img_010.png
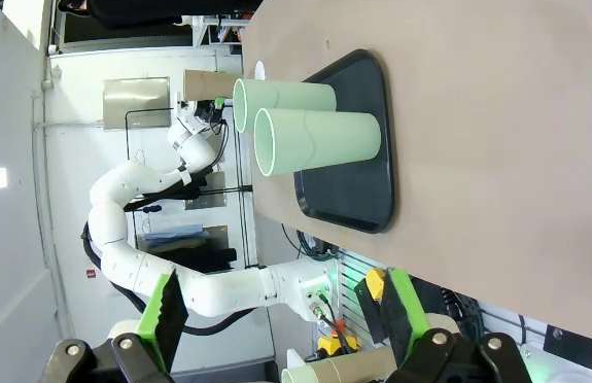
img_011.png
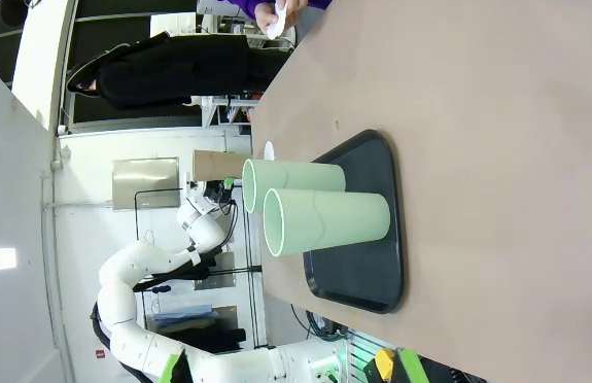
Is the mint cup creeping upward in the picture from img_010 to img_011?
no
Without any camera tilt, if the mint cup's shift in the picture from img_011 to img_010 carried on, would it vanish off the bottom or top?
top
